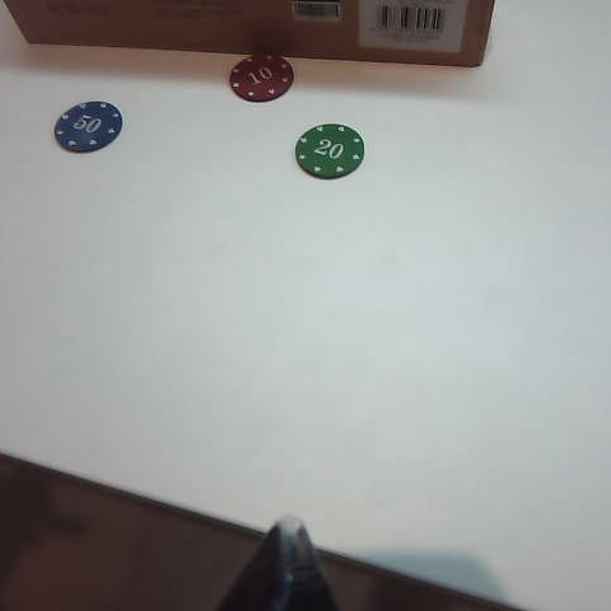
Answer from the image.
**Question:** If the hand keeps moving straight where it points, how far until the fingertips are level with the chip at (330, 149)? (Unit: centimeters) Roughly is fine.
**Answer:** about 26 centimeters

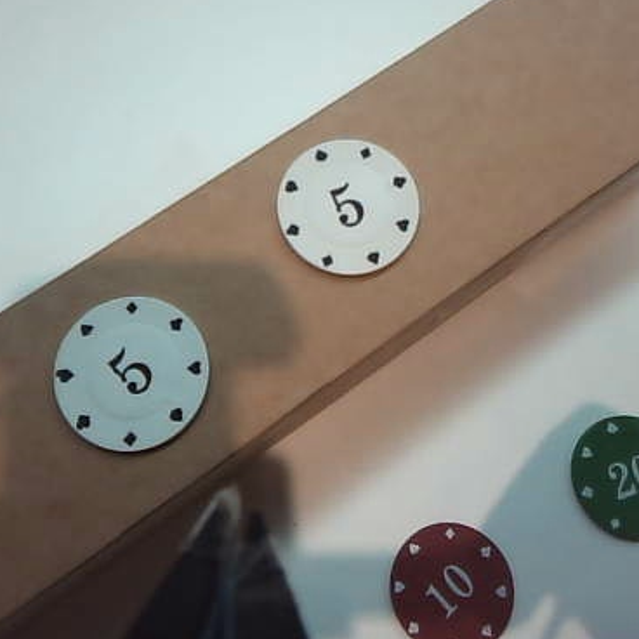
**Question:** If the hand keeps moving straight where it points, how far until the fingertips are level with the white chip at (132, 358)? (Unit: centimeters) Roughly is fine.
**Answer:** about 9 centimeters

